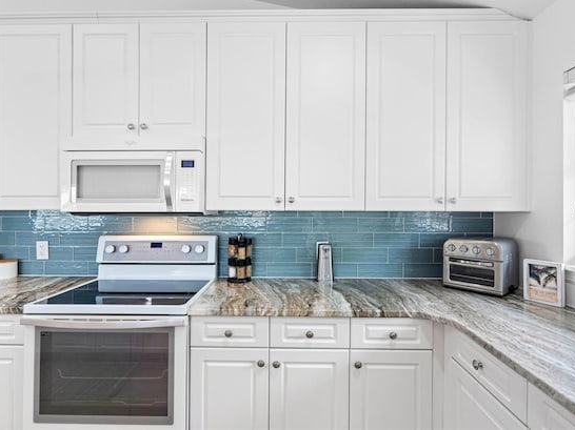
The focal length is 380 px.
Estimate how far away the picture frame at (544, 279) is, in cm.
179.9
